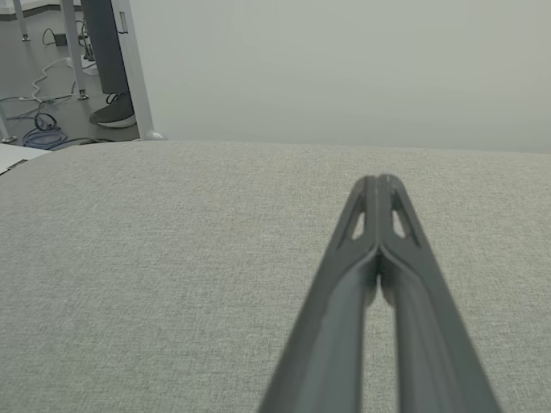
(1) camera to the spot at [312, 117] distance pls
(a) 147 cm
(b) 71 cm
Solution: (b) 71 cm
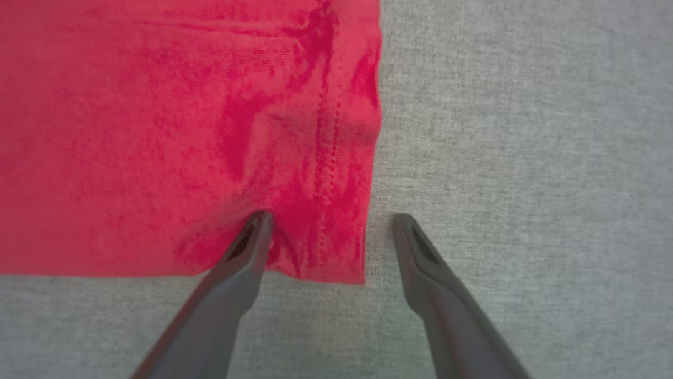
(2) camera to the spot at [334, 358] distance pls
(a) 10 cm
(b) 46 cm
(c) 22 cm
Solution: (a) 10 cm
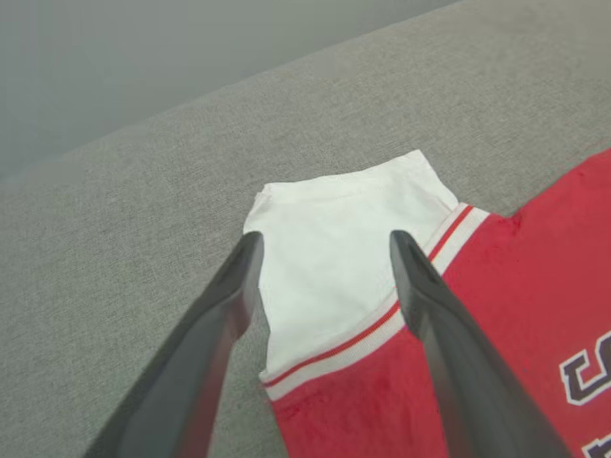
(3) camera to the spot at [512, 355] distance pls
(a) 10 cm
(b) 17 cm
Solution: (b) 17 cm
